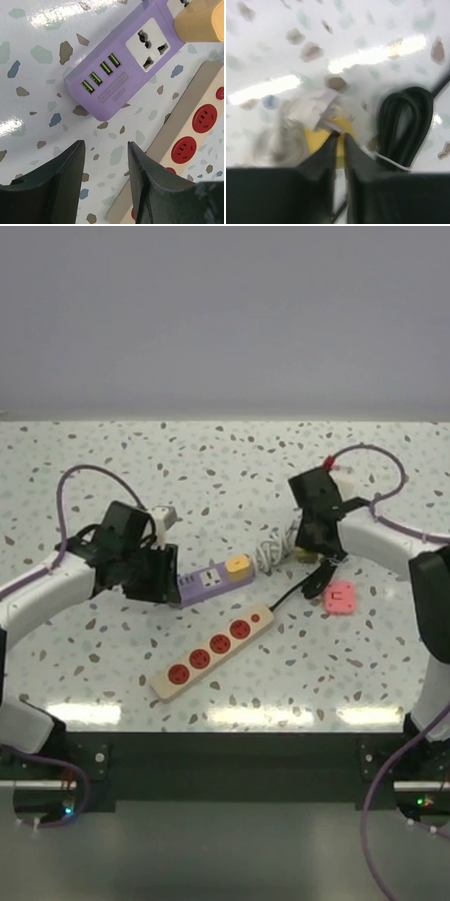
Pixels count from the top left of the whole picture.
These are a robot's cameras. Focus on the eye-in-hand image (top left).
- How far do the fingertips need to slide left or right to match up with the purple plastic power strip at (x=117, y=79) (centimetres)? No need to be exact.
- 1 centimetre right
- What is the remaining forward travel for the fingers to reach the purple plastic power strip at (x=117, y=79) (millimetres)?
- Approx. 46 millimetres
